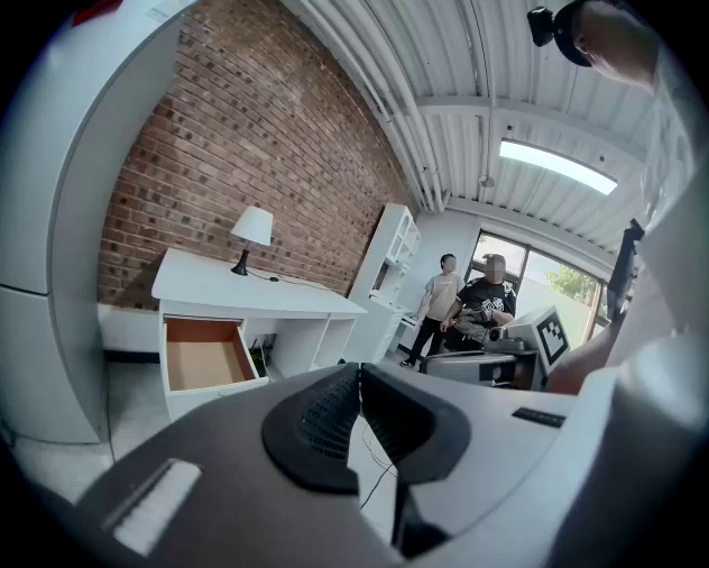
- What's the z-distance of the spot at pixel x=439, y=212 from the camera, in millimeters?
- 2768 millimeters.
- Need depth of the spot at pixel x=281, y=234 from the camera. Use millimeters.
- 1172 millimeters.
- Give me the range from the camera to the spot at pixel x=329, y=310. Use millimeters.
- 943 millimeters.
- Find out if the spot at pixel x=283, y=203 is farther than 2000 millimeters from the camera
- No.
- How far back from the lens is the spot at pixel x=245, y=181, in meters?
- 0.834 meters.
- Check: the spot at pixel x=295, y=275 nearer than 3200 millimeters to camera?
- Yes.
